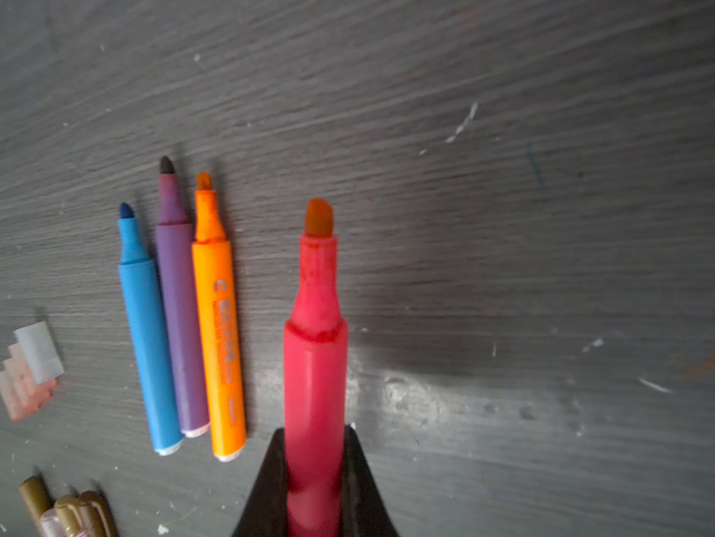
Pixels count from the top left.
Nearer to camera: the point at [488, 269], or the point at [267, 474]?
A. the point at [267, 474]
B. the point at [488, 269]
A. the point at [267, 474]

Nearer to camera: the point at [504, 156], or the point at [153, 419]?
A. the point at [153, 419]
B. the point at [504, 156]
B. the point at [504, 156]

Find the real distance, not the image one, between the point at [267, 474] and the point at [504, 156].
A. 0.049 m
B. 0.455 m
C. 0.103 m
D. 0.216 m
C. 0.103 m

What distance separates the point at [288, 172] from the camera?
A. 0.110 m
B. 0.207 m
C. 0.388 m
A. 0.110 m

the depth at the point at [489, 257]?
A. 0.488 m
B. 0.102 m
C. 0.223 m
B. 0.102 m

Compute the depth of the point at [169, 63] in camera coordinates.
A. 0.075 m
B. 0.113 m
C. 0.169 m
B. 0.113 m

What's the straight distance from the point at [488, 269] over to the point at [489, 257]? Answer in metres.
0.003 m.

